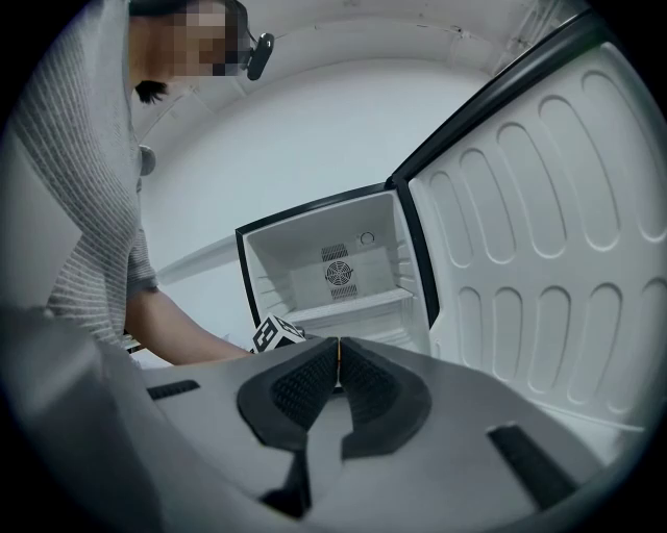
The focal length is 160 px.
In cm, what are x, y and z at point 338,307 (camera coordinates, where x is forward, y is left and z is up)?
(39.7, -0.4, -11.5)

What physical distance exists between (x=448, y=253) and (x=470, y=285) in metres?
0.06

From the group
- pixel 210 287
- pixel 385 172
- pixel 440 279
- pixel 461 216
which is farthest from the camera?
pixel 210 287

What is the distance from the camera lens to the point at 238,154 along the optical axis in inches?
38.71

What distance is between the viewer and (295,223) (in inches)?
14.08

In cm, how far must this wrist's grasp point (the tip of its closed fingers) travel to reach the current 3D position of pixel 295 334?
16.6

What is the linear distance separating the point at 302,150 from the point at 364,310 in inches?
42.02

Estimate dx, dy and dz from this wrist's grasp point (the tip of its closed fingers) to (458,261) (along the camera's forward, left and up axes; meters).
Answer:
(0.100, -0.194, 0.055)

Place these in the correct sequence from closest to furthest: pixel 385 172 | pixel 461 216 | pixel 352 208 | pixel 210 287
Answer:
pixel 461 216 < pixel 352 208 < pixel 385 172 < pixel 210 287

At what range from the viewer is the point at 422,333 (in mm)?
328

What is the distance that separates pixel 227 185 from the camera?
3.256 ft

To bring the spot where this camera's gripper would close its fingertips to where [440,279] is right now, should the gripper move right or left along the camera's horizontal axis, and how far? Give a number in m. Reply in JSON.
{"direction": "right", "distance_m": 0.175}

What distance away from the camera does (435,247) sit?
0.23 m

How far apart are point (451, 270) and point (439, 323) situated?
89 mm

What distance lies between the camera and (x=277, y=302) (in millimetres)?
435

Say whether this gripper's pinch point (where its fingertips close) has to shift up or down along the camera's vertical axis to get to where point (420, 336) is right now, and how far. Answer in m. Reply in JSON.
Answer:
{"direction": "down", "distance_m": 0.129}

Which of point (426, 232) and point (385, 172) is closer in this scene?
point (426, 232)

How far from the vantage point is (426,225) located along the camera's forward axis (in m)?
0.23

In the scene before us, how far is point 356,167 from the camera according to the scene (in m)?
0.89

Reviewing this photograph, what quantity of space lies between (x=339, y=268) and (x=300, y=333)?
0.969 feet

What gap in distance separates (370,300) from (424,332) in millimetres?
153

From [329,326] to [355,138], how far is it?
3.703ft

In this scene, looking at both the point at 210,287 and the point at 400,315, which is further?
the point at 210,287

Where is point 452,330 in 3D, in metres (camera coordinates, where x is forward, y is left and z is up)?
(0.218, -0.197, -0.114)

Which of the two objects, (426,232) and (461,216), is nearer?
(461,216)

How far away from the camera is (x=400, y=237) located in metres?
0.34

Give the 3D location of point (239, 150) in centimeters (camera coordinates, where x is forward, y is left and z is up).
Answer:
(98.3, 78.4, 91.2)
